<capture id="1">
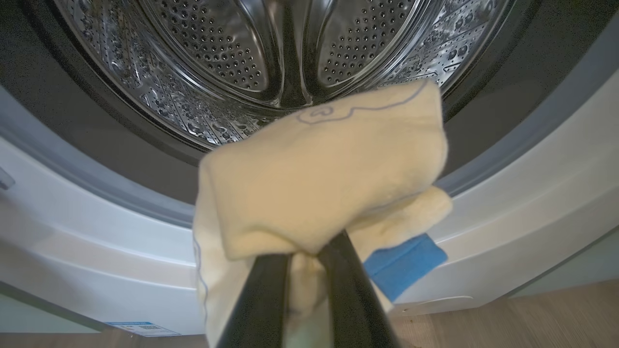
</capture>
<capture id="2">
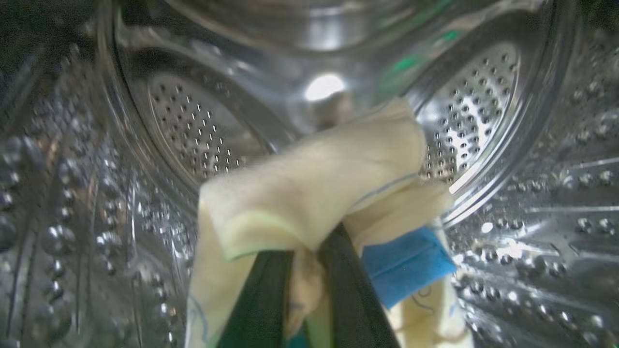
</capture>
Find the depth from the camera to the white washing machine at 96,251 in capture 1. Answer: ~192mm.
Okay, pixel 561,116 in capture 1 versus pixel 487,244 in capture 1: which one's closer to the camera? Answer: Pixel 561,116 in capture 1.
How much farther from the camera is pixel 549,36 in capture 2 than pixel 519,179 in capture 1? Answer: 41mm.
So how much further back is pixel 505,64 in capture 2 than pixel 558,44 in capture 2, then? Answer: ~35mm.
